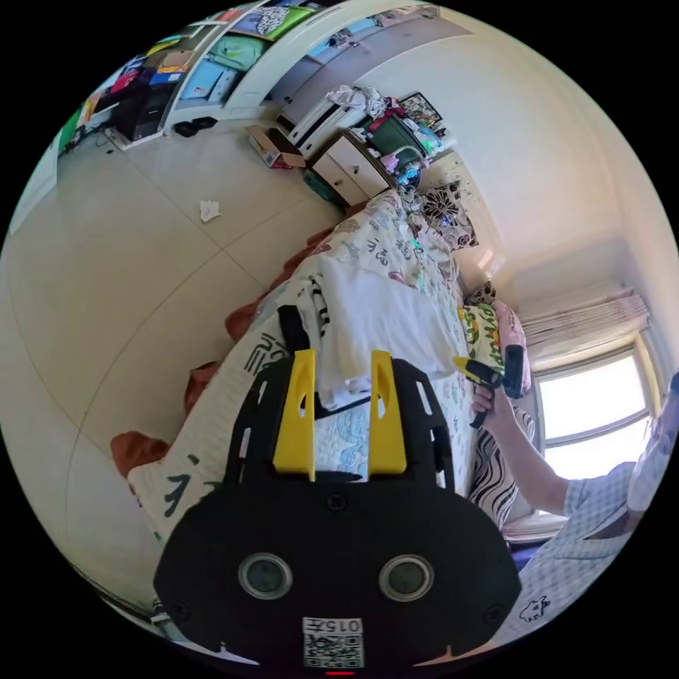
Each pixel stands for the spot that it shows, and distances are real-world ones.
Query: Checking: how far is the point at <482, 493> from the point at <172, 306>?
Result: 1.904 m
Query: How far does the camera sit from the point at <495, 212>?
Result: 1.357 m
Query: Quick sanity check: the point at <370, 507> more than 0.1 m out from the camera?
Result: No
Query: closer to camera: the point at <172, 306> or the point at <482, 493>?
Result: The point at <172, 306>
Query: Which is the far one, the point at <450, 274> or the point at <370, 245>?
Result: The point at <450, 274>
